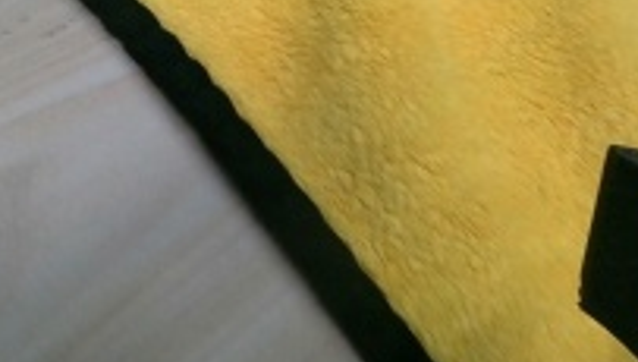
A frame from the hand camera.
Compare the spot at (403, 262) with the spot at (564, 140): which one is closer to the camera?
A) the spot at (403, 262)
B) the spot at (564, 140)
Answer:
A
Give me the range from the camera to the spot at (4, 92).
A) 13.4 cm
B) 27.8 cm
Answer:
A
If I'm looking through this camera, how far away is the spot at (410, 209)?
A) 14.2 cm
B) 28.4 cm
Answer:
A
Is the gap between the camera and the spot at (457, 73) smaller than 9.2 cm?
A) Yes
B) No
Answer:
B
Find the distance between the spot at (535, 218) and the camera.
A) 14.8 cm
B) 25.1 cm
Answer:
A
How far into the scene is the spot at (378, 39), counting from the camera?
A) 16.1 cm
B) 9.0 cm
C) 5.0 cm
D) 28.8 cm
Answer:
A
